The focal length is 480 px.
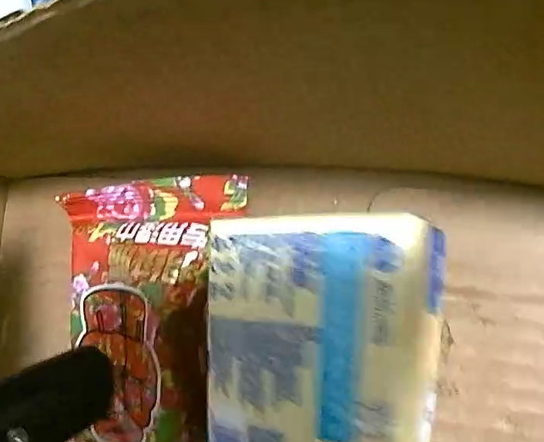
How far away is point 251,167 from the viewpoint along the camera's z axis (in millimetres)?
164

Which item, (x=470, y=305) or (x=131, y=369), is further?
(x=131, y=369)

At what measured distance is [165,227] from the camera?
0.547 feet

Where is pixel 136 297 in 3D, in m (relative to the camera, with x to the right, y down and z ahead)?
(-0.050, 0.025, 0.165)

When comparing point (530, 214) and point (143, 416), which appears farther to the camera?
point (143, 416)

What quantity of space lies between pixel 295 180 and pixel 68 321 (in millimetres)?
112

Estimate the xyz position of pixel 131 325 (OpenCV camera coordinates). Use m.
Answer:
(-0.052, 0.035, 0.164)

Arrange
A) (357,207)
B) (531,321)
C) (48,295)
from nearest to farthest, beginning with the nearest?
(531,321) < (357,207) < (48,295)

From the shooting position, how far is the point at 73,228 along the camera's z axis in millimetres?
183

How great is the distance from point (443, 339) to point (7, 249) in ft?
0.658

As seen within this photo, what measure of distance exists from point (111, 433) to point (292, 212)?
106 mm

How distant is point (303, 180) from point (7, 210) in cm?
15.5

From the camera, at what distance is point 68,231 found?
19.3 cm

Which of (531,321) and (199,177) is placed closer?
(531,321)

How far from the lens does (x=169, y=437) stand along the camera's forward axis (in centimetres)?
15.3

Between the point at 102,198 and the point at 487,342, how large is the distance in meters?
0.149

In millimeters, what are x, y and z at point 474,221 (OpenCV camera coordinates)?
(61, -1, 134)

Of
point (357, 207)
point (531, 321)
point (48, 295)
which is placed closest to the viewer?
point (531, 321)

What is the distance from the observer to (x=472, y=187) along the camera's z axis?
0.448ft

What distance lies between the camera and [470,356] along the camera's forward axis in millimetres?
129

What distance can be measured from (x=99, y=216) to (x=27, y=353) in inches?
3.09

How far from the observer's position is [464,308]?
13.2cm

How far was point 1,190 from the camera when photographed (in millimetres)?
213
